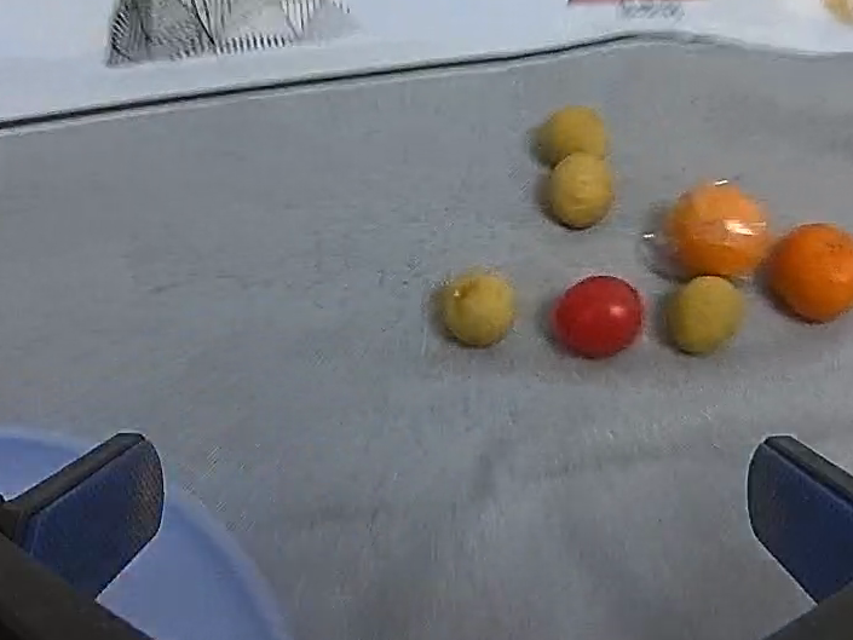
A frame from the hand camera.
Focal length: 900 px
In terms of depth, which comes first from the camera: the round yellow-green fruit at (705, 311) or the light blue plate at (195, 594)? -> The light blue plate.
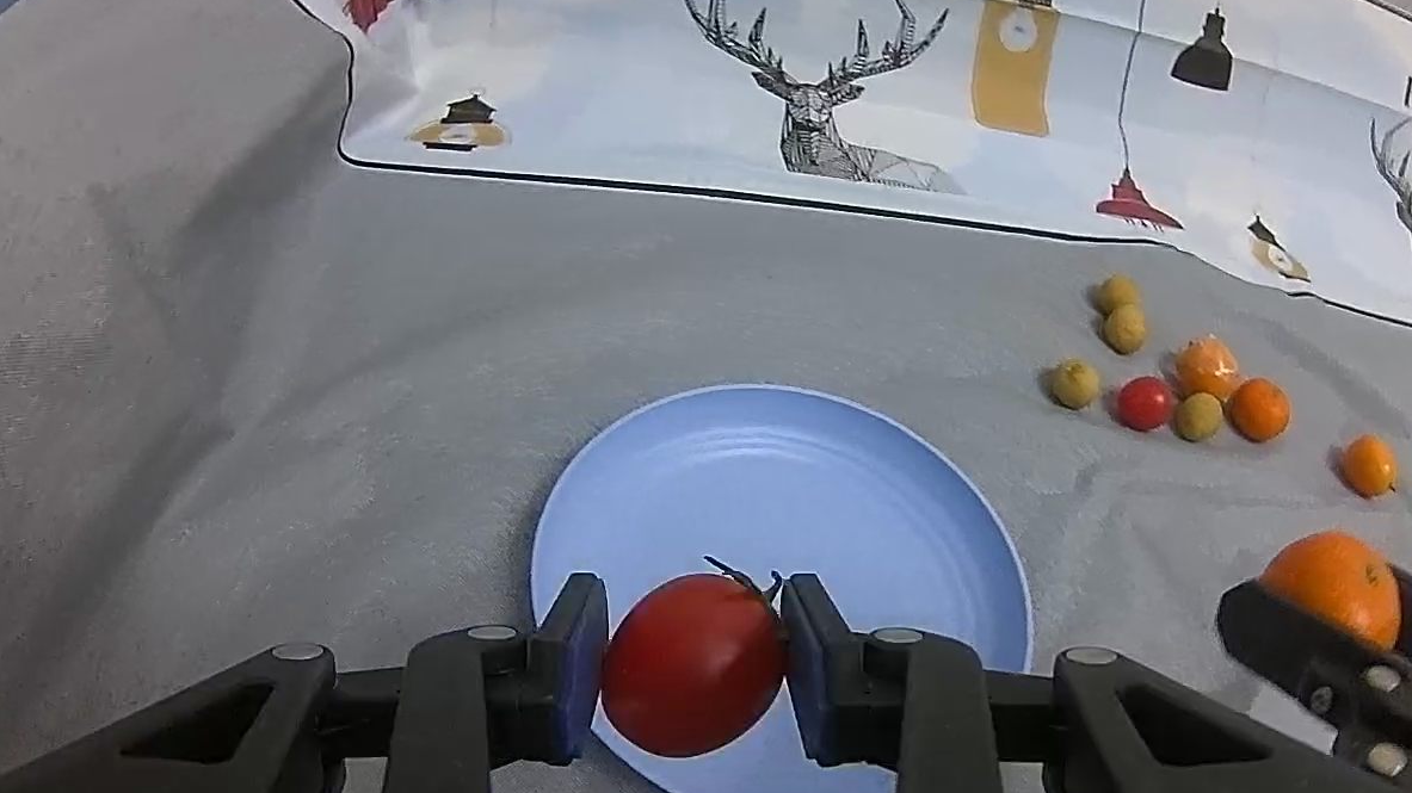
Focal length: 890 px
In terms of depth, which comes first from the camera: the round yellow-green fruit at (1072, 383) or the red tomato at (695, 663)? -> The red tomato.
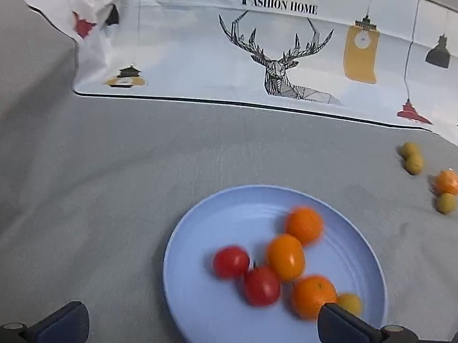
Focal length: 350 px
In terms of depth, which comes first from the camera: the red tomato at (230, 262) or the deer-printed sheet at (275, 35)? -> The red tomato.
